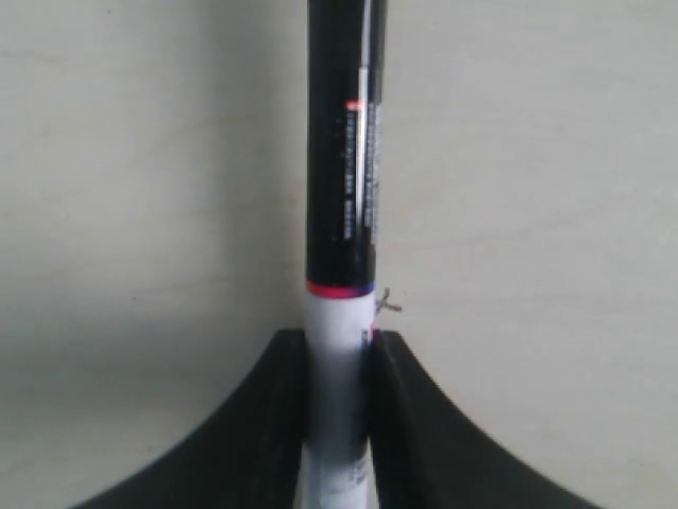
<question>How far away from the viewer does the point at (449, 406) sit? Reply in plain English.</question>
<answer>The point at (449, 406) is at a depth of 8.5 centimeters.</answer>
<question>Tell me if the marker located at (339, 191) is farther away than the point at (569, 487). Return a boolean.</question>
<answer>False</answer>
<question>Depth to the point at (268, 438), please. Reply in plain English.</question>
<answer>The point at (268, 438) has a depth from the camera of 7.4 centimeters.</answer>
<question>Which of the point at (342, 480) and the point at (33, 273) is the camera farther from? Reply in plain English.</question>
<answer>Between the point at (33, 273) and the point at (342, 480), the one that lies farther from the camera is the point at (33, 273).</answer>
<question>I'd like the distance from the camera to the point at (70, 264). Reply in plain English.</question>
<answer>The depth at the point at (70, 264) is 12.7 centimeters.</answer>
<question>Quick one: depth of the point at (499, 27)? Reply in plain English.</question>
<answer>The distance from the camera to the point at (499, 27) is 11.2 centimeters.</answer>
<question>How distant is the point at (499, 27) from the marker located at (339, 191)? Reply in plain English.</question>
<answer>Measured point to point, the marker located at (339, 191) and the point at (499, 27) are 5.4 centimeters apart.</answer>
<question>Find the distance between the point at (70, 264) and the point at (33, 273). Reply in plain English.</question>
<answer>The distance from the point at (70, 264) to the point at (33, 273) is 1.0 centimeters.</answer>
